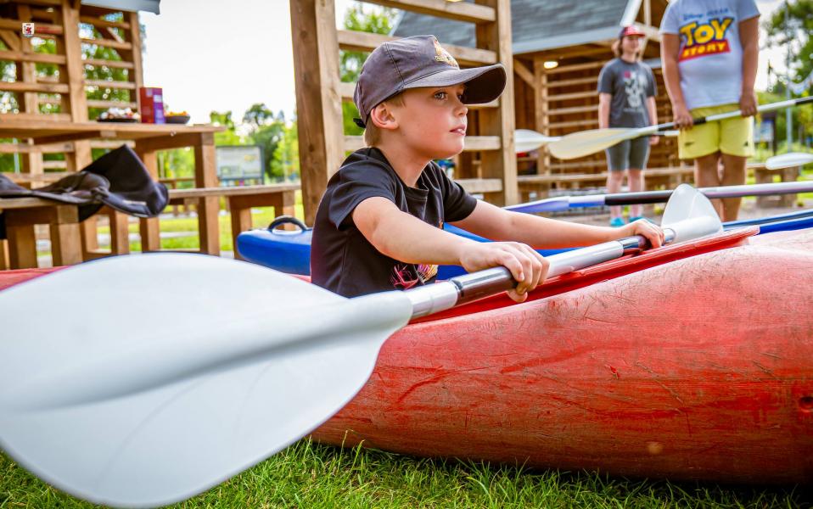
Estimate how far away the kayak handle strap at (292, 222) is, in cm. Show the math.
Endpoints: (267, 228), (310, 229)
Real size ≈ 21.2 cm
Size in pixels = sqrt((310 - 267)^2 + (229 - 228)^2) = 43 px
Focal length ≈ 760 px
Distance = focal length * real size / size in pixels = 760 * 21.2 / 43 = 374.7 cm
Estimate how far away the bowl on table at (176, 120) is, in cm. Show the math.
Endpoints: (164, 118), (190, 118)
Real size ≈ 18.4 cm
Size in pixels = 190 - 164 = 26 px
Distance = focal length * real size / size in pixels = 760 * 18.4 / 26 = 537.8 cm
